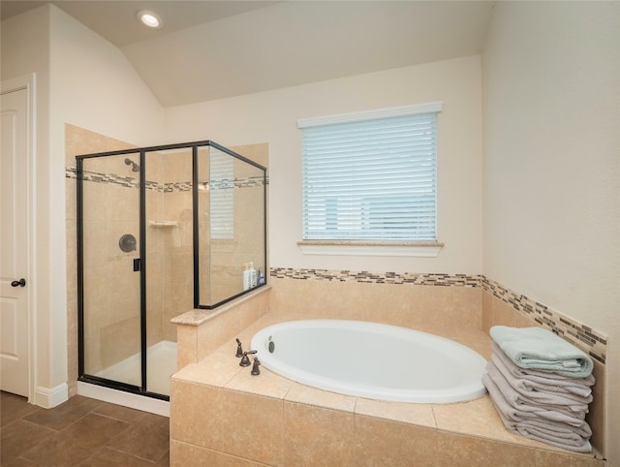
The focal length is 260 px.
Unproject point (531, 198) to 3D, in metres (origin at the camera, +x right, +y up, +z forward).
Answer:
(1.11, 0.18, 1.30)

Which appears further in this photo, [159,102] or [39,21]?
[159,102]

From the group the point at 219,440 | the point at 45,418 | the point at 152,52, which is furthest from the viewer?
the point at 152,52

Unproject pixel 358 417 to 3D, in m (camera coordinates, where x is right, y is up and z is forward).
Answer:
(0.20, -0.74, 1.04)

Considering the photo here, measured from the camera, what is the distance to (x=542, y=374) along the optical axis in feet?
2.99

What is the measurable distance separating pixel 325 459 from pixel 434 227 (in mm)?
1642

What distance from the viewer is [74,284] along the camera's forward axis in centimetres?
197

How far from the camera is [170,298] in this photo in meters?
2.31

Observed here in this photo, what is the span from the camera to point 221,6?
1.84 m

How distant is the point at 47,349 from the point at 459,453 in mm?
2550

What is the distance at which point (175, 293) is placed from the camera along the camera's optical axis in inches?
89.9

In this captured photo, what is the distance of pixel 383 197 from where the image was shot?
2.11m

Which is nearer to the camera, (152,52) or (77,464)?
(77,464)

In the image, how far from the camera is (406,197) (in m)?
2.06

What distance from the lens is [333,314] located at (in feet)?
7.24

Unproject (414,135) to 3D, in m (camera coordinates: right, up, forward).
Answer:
(0.82, 0.78, 2.04)

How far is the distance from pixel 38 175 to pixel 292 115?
1.95 meters

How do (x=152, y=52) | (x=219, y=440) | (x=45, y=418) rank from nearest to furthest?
1. (x=219, y=440)
2. (x=45, y=418)
3. (x=152, y=52)

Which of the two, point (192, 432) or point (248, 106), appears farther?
point (248, 106)

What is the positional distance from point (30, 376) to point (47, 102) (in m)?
1.95

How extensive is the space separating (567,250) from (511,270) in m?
0.51

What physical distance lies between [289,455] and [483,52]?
8.94 ft

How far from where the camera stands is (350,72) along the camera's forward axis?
214 cm
